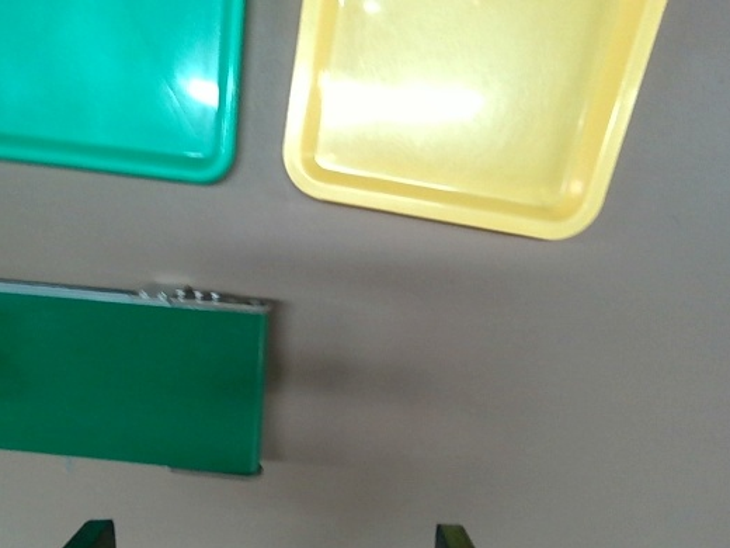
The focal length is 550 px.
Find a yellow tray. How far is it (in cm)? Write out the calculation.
Location: (466, 114)
Edges: (292, 77), (627, 122)
Span in the image = √((627 - 292)² + (122 - 77)²) = 338 px
Actual span ≈ 27.1 cm
Distance = focal length × actual span / span in the image = 550 × 27.1 / 338 = 44.1 cm
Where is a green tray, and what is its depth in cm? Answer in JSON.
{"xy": [90, 85], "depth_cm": 46.3}
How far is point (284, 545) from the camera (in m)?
0.59
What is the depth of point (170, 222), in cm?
49.3
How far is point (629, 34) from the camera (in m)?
0.41
